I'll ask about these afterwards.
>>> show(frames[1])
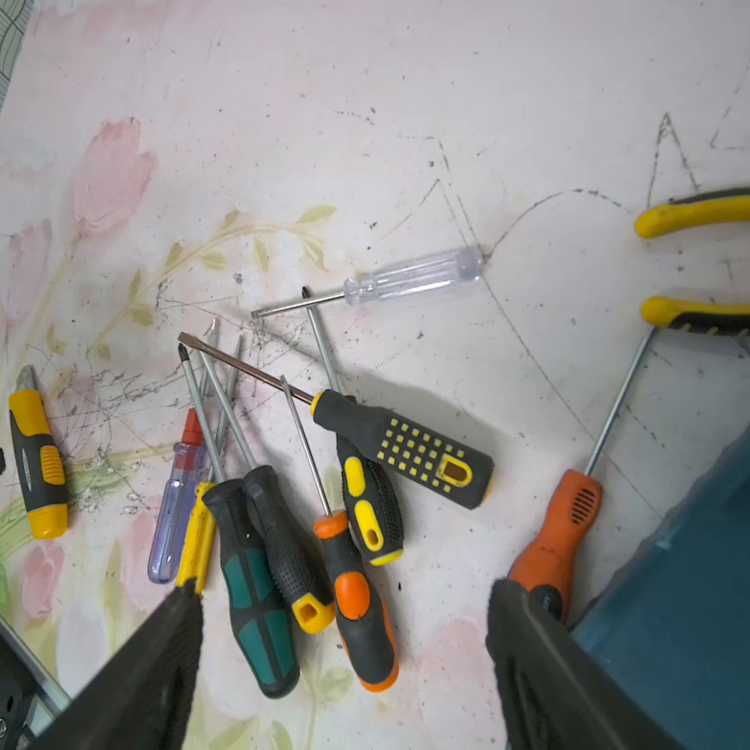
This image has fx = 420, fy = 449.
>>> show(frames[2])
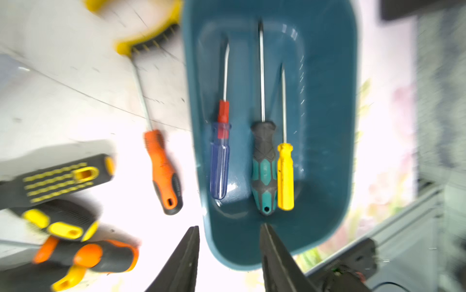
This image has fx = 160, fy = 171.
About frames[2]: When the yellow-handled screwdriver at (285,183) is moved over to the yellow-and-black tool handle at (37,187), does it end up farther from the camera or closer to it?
closer

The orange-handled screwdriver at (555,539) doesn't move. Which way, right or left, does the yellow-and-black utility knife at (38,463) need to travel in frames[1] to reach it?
right

